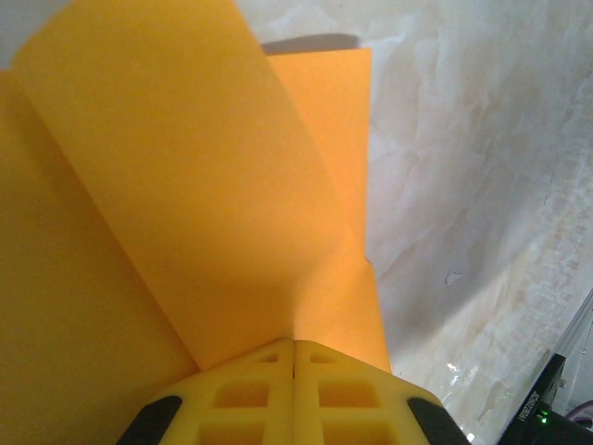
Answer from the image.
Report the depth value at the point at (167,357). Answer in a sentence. The range from the camera to the point at (167,357) is 7 cm.
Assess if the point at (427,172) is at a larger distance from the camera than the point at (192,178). yes
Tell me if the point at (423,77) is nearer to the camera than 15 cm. yes
